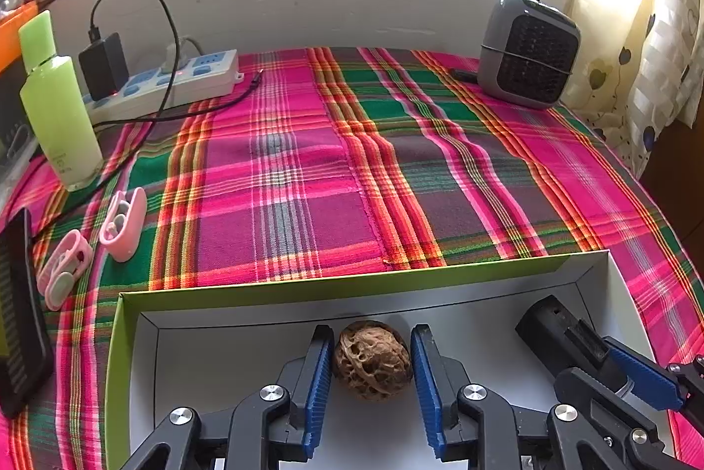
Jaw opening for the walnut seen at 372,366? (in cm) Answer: Maybe 3.1 cm.
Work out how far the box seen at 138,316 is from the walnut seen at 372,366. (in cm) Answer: Roughly 10.0 cm.
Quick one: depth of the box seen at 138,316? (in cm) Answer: The depth is 10.0 cm.
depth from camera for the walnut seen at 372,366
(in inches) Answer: About 4.0 in from the camera.
